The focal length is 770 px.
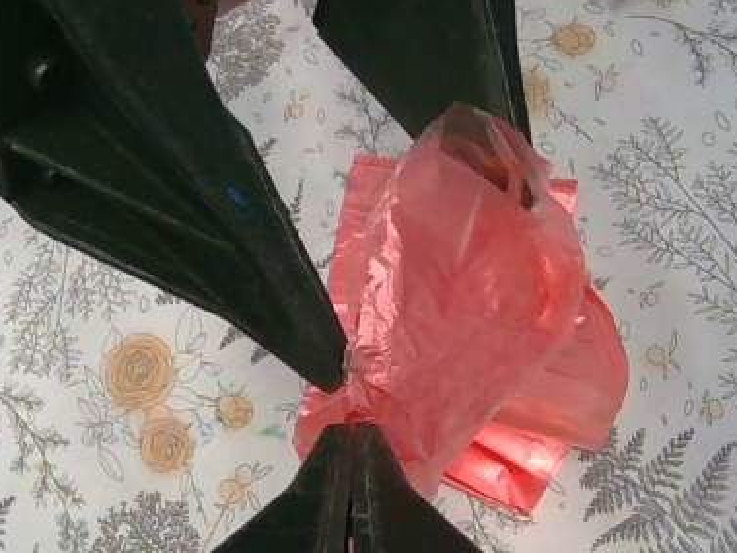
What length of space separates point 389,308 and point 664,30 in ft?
0.99

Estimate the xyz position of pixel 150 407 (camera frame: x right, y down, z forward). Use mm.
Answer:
(-110, 67, 382)

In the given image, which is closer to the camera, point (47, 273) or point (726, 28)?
point (726, 28)

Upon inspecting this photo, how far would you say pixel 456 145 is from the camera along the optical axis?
0.17 meters

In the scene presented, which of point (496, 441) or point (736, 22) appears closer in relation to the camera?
point (496, 441)

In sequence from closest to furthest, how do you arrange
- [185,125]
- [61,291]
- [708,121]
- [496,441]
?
[185,125] → [496,441] → [708,121] → [61,291]

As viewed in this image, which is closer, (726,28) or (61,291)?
(726,28)

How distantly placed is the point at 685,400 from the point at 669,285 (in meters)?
0.05

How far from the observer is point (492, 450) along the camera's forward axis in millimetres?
343

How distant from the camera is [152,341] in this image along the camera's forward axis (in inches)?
15.43

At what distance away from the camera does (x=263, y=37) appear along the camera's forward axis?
0.43m

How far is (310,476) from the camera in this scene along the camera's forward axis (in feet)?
0.37

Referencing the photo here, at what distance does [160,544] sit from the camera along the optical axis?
1.185 ft

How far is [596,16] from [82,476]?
0.35 metres

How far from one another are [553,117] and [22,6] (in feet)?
0.99

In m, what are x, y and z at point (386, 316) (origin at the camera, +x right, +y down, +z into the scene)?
(0.003, 0.008, 0.154)

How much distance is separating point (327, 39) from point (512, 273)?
82 mm

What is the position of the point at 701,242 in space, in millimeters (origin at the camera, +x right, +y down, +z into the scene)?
(153, -15, 355)

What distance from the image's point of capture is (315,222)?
1.291 ft

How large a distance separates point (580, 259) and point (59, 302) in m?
0.31

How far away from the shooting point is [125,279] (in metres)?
0.41

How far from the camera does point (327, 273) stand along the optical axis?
383 millimetres

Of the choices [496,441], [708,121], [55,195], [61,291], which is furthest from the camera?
[61,291]
